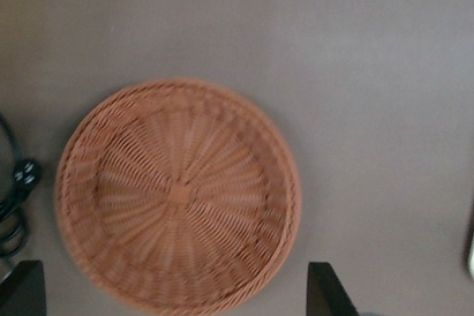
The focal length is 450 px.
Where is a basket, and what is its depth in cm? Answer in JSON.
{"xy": [175, 195], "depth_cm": 56.6}
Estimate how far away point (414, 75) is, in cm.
55.6
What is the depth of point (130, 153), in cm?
56.5
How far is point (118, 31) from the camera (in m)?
0.56
